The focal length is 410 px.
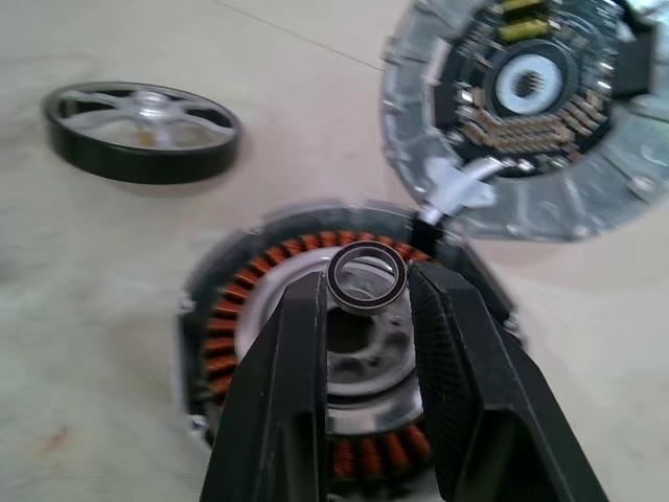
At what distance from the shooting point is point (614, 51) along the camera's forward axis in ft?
0.334

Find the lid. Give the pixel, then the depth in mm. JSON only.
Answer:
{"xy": [533, 105], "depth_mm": 114}

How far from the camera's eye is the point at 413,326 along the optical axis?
3.64 inches

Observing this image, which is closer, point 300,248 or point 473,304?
point 473,304

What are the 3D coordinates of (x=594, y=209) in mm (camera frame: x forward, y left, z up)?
(106, -69, 11)

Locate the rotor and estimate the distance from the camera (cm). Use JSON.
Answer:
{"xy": [141, 130], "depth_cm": 19.6}

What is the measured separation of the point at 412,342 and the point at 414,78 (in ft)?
0.268

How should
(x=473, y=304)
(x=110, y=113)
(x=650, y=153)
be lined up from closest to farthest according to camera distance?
(x=473, y=304)
(x=650, y=153)
(x=110, y=113)

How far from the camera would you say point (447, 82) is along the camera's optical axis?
124 mm

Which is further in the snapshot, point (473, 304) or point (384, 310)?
point (384, 310)

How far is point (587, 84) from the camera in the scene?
106 millimetres

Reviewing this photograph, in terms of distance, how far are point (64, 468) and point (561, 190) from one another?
0.148 metres

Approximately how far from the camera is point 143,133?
194mm

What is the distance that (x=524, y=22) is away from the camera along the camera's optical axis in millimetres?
111

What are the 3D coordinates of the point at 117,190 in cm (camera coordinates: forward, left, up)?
(18.2, 9.4, 2.7)

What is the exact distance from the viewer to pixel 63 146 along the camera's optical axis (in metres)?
0.165

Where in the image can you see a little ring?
(366, 276)

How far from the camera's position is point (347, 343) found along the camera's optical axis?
103 mm

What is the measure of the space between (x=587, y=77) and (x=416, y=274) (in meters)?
0.070

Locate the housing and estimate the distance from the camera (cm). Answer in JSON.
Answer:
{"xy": [345, 366], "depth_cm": 10.1}
